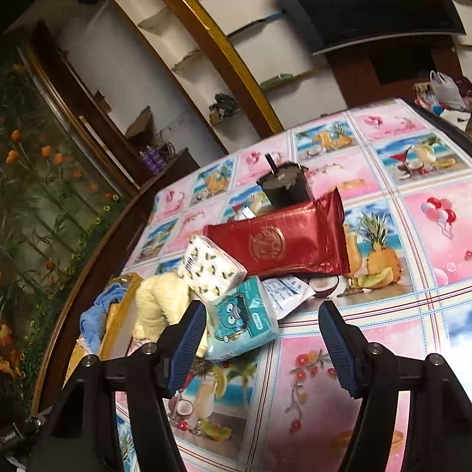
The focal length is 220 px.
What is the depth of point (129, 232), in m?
1.21
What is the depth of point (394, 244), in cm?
19.3
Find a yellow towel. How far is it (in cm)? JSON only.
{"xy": [159, 301], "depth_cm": 20.7}
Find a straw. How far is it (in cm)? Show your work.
Pixel: (271, 163)
Edge pixels: (266, 153), (276, 173)
Span in the image = sqrt((276 - 266)^2 + (173 - 153)^2) = 22 px
Real span: about 2.8 cm
Depth = focal length * real span / span in the image = 220 * 2.8 / 22 = 28.0 cm
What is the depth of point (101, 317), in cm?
31.7
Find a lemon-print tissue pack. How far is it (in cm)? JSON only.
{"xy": [210, 268], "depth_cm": 21.7}
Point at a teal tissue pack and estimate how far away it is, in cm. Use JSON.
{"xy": [239, 319], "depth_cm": 17.4}
